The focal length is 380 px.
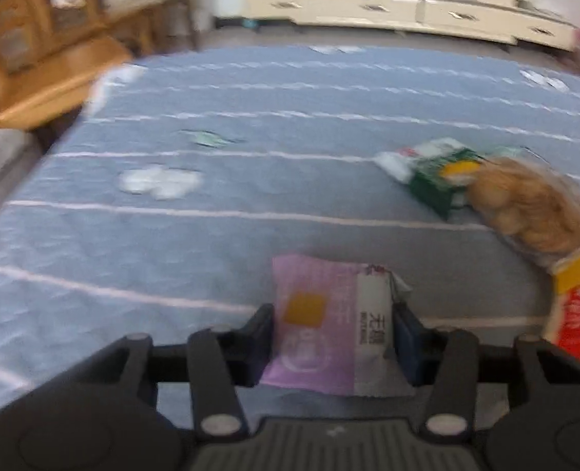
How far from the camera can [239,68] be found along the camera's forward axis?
404 millimetres

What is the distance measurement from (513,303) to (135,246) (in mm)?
200

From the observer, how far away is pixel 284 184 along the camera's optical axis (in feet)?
0.785

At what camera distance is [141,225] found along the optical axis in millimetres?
220

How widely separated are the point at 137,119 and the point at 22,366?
0.815ft

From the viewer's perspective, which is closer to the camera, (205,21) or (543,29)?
(543,29)

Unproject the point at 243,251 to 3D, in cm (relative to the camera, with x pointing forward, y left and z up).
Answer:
(19.9, 2.4, -0.8)

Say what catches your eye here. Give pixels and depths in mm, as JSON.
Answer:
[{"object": "green box", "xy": [437, 180], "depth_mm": 206}, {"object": "blue quilted cover", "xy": [158, 233], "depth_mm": 213}]

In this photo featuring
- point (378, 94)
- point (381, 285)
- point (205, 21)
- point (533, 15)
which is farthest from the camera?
point (205, 21)

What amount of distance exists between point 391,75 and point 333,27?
7.675 ft

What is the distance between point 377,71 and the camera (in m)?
0.379

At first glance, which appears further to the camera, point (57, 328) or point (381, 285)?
point (57, 328)

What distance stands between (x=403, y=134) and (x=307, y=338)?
0.207 m

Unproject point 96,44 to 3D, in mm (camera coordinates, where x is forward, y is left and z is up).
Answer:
(870, 548, 511)

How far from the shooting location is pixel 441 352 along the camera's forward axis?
96mm

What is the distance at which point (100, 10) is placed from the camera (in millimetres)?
1559

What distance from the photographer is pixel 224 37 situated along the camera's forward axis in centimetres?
233.6

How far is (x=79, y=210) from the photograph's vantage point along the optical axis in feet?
0.774
